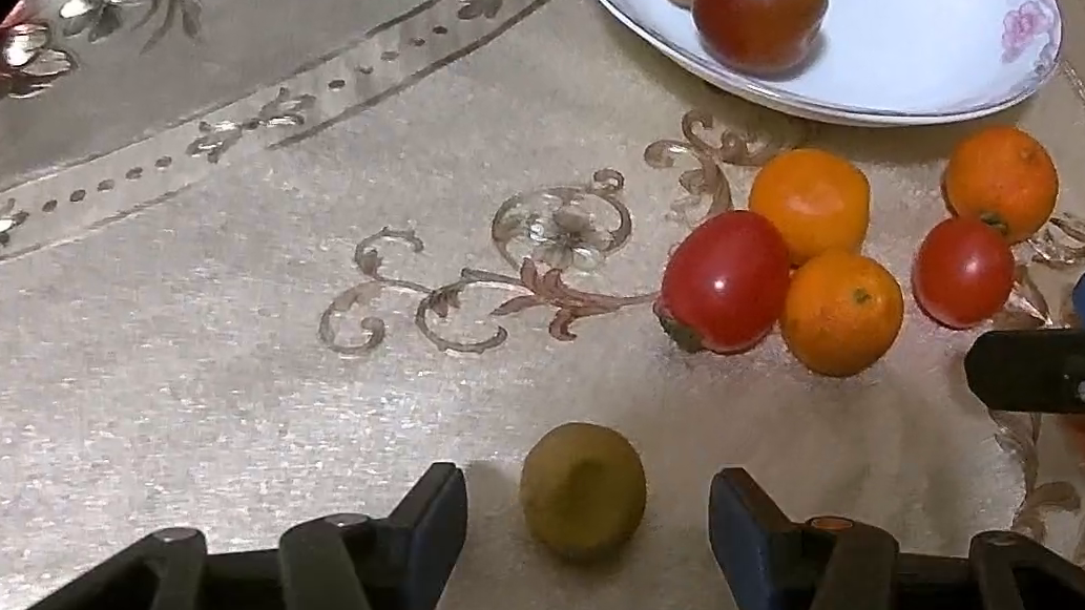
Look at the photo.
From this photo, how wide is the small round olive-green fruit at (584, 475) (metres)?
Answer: Roughly 0.026 m
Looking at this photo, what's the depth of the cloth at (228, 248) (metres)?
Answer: Roughly 0.204 m
